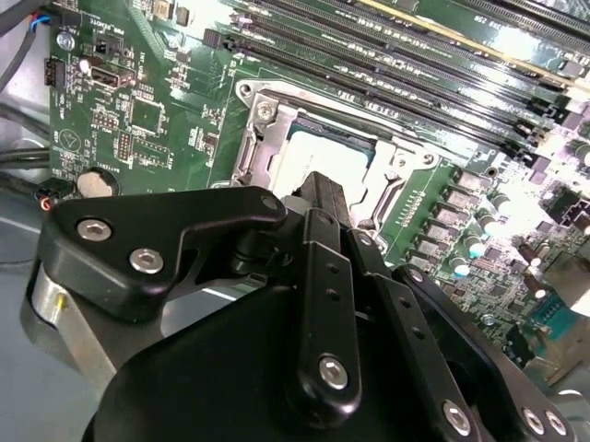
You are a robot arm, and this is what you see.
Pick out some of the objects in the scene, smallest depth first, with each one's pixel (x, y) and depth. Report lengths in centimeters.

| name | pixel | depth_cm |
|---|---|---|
| black cable | [29, 37] | 14.8 |
| black memory slot | [465, 77] | 15.9 |
| black memory slot | [247, 47] | 16.3 |
| black memory slot | [437, 97] | 16.4 |
| cylindrical capacitor | [583, 153] | 16.7 |
| green motherboard | [456, 132] | 17.1 |
| cylindrical capacitor | [582, 224] | 17.9 |
| cylindrical capacitor | [502, 203] | 17.9 |
| cylindrical capacitor | [487, 221] | 18.6 |
| cylindrical capacitor | [531, 257] | 18.9 |
| cylindrical capacitor | [475, 247] | 19.1 |
| cylindrical capacitor | [459, 266] | 19.8 |
| cylindrical capacitor | [532, 284] | 20.1 |
| black cable | [30, 122] | 21.2 |
| black cable | [15, 155] | 21.5 |
| black cable | [27, 163] | 21.7 |

